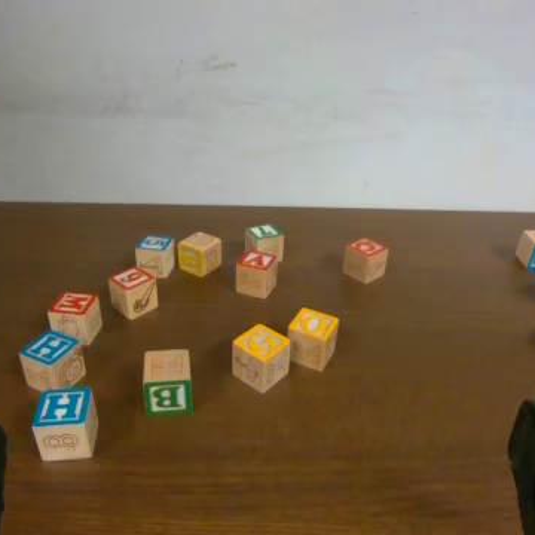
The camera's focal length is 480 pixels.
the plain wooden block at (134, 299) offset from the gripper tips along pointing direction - 27.3 cm
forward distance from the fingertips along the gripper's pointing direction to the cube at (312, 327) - 22.5 cm
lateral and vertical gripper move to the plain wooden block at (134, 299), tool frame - 8.9 cm to the left, 12.5 cm down
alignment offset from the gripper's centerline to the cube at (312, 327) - 5.1 cm to the right, 12.1 cm down
